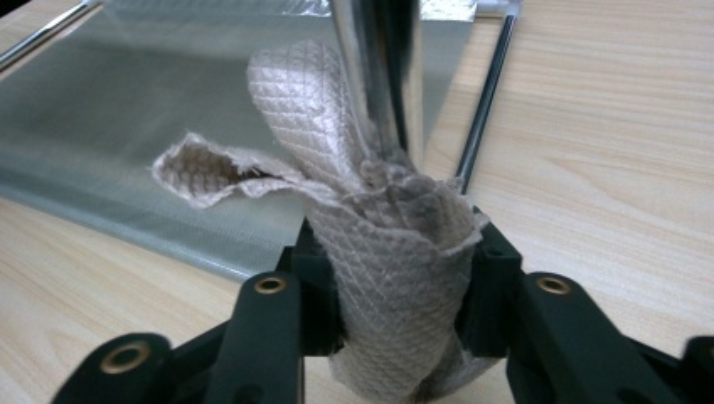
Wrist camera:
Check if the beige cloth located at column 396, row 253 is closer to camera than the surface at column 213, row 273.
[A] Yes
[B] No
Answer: [A] Yes
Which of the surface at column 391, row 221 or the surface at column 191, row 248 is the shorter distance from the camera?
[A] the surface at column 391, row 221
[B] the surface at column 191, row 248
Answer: [A] the surface at column 391, row 221
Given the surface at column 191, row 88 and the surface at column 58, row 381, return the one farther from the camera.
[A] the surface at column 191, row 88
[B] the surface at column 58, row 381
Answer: [A] the surface at column 191, row 88
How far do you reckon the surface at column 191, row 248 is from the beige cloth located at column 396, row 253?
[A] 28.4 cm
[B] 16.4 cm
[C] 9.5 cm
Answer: [B] 16.4 cm
